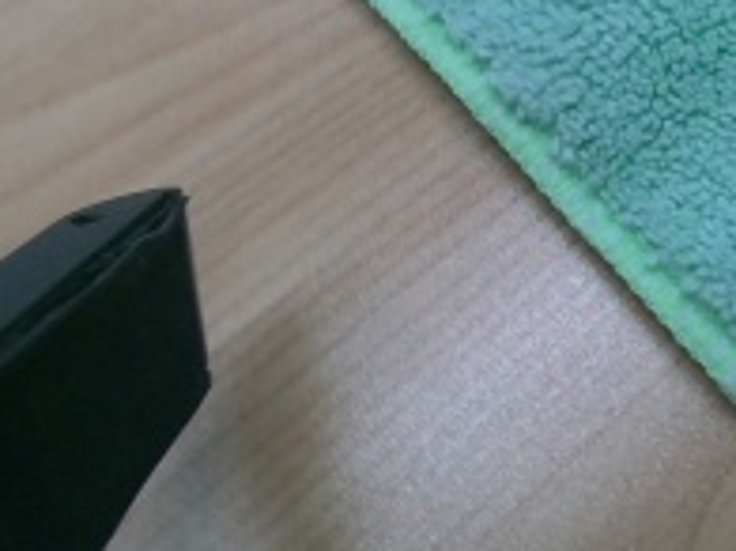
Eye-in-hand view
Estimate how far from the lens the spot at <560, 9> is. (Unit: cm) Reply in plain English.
From the viewpoint of this photo, the spot at <560, 9> is 11.1 centimeters away.
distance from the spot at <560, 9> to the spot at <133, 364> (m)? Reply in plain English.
The estimated distance from the spot at <133, 364> to the spot at <560, 9> is 0.072 meters.
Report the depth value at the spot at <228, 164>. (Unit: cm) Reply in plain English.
Looking through the camera, the spot at <228, 164> is about 12.5 centimeters away.
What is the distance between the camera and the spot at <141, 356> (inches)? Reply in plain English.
Along the camera's viewing axis, the spot at <141, 356> is 3.3 inches out.
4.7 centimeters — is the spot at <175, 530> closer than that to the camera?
No
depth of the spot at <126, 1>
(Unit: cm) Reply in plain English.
Relative to the camera, the spot at <126, 1> sits at a depth of 14.1 centimeters.
